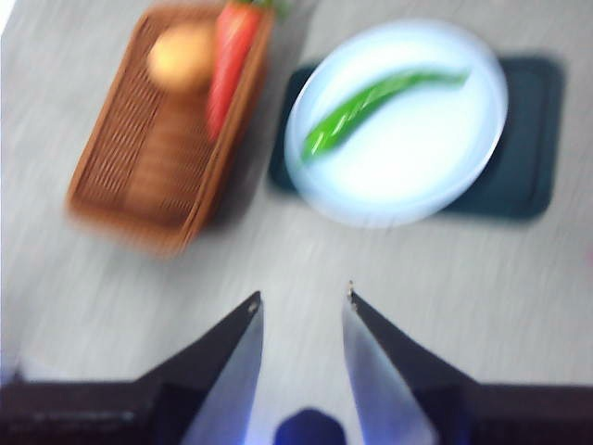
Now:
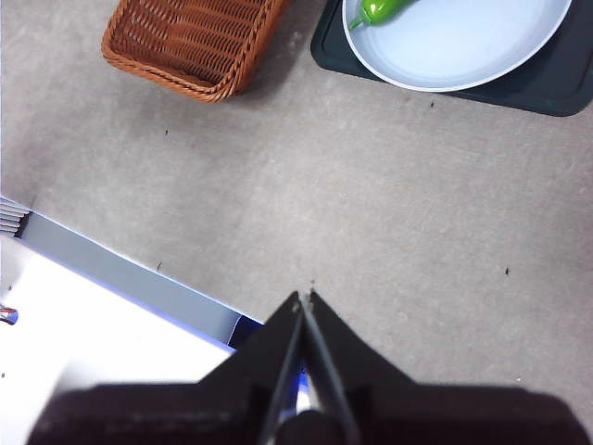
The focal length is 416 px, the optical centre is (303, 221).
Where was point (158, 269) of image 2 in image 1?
hidden
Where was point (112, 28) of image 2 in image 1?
[75, 185]
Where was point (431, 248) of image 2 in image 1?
hidden
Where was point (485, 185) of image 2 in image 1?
[457, 309]
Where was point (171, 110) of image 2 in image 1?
[141, 253]
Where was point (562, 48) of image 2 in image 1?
[508, 161]
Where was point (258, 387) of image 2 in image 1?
on the gripper
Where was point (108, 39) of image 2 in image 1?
[72, 197]
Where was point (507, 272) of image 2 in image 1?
hidden
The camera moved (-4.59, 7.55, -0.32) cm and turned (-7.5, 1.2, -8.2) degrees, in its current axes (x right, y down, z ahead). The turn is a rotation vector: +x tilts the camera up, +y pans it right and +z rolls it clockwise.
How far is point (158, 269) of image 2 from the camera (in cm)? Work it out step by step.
Match in image 1: hidden, so can't triangulate
Estimated depth ≈ 45.8 cm
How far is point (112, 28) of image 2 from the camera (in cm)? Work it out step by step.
Match in image 1: (75, 185)
Lens distortion: small
Corrected for the turn = (75, 185) rotated by (7.5, -1.2, 8.2) degrees = (69, 94)
Disparity in y = 94 − 28 = 66 px
Pixels from centre = 94 − 221 = -127 px
Depth = (focal length × move down − pixels from centre × move ahead) / disparity = (416 × 7.55 − (-127) × (-0.32)) / 66 = (3140.8 − 40.64) / 66 = 3100.16 / 66 = 47.0 cm
